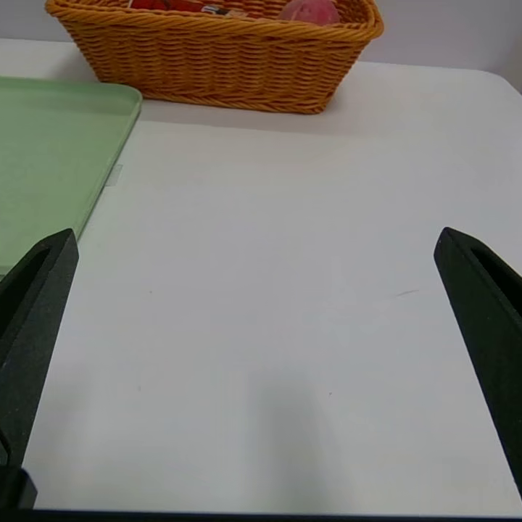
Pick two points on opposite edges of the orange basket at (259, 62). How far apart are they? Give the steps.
Physical span: about 24.8 cm
Opposite edges: (85, 56), (357, 56)
Span in pixels = 357 - 85 = 272 px
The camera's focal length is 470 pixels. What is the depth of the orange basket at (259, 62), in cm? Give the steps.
Depth = focal length * physical span / span in pixels = 470 * 24.8 / 272 = 42.9 cm
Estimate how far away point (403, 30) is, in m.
0.56
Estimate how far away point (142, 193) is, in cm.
34.0
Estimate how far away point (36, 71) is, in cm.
51.6
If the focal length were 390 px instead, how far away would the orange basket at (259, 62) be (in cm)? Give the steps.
Depth = focal length * physical span / span in pixels = 390 * 24.8 / 272 = 35.6 cm
